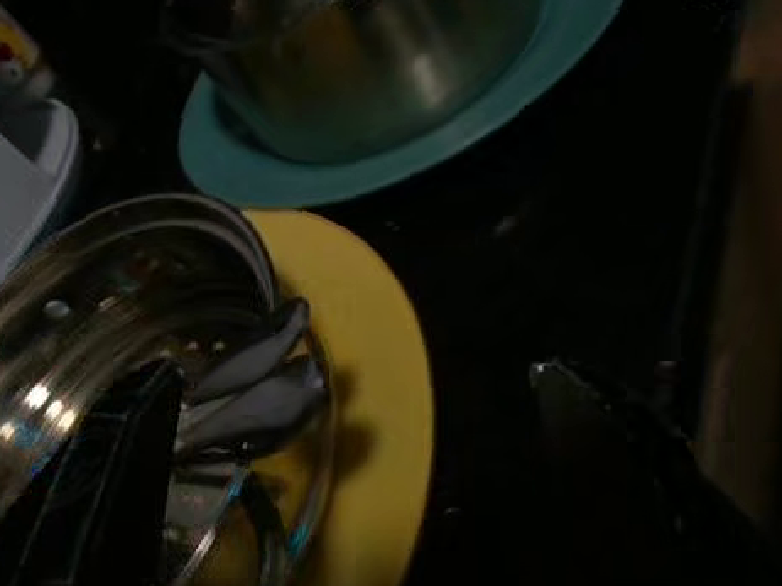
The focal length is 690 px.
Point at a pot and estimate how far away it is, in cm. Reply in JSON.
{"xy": [333, 70], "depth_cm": 25.1}
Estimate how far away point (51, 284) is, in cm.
27.2
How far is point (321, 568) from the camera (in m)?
0.174
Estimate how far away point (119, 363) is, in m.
0.269
